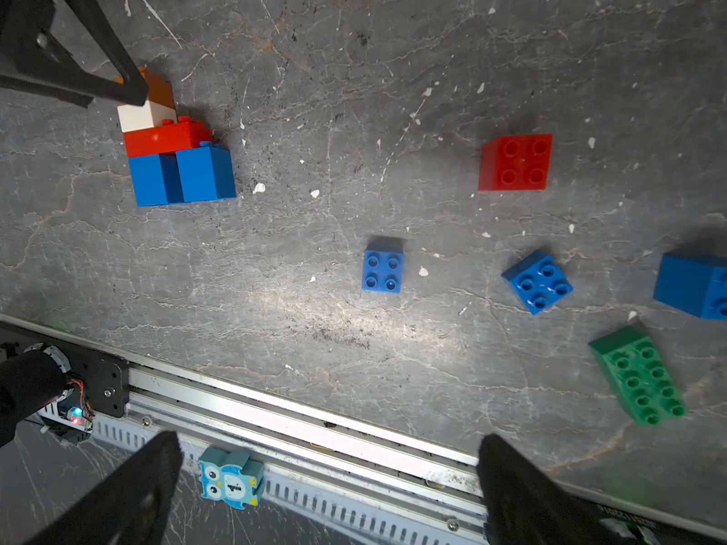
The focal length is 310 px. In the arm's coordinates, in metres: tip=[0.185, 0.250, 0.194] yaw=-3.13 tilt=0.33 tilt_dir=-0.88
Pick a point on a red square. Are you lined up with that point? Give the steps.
Red square: pixel (516, 161)
Going straight down, the gripper lands at: (377, 295)
Error right in the picture ≈ 0.087 m
Error up in the picture ≈ 0.095 m
Picture right, in the arm's axes = (cos(yaw), sin(yaw)) = (cos(-3.13), sin(-3.13)) = (-1.000, -0.012)
Picture up, in the arm's axes = (-sin(yaw), cos(yaw)) = (0.012, -1.000)
Move = error right × picture right + error up × picture up = 0.087 × (-1.000, -0.012) + 0.095 × (0.012, -1.000) = (-0.086, -0.096) m
Target = tip + move = (0.185, 0.250) + (-0.086, -0.096) = (0.099, 0.154) m
Length of the move = √((-0.086)² + (-0.096)²) = 0.129 m
Lined up (within 0.02 m)? 0.129 ≥ 0.02, so no
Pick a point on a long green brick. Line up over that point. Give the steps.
Long green brick: pixel (637, 375)
Going straight down, the gripper lands at: (377, 295)
Error right in the picture ≈ 0.191 m
Error up in the picture ≈ -0.045 m
Picture right, in the arm's axes = (cos(yaw), sin(yaw)) = (cos(-3.13), sin(-3.13)) = (-1.000, -0.012)
Picture up, in the arm's axes = (-sin(yaw), cos(yaw)) = (0.012, -1.000)
Move = error right × picture right + error up × picture up = 0.191 × (-1.000, -0.012) + (-0.045) × (0.012, -1.000) = (-0.192, 0.043) m
Target = tip + move = (0.185, 0.250) + (-0.192, 0.043) = (-0.007, 0.293) m
Length of the move = √((-0.192)² + 0.043²) = 0.197 m
Lined up already (within 0.02 m)? 0.197 ≥ 0.02, so no
